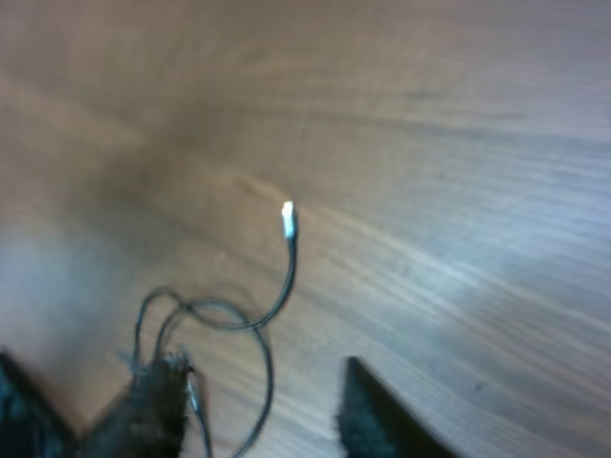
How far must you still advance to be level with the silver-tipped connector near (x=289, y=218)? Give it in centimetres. 29.3 cm
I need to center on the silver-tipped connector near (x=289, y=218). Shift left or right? right
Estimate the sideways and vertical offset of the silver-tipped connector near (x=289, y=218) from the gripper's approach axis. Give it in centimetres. 1.7 cm to the right and 9.3 cm down
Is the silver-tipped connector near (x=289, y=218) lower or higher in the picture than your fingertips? higher
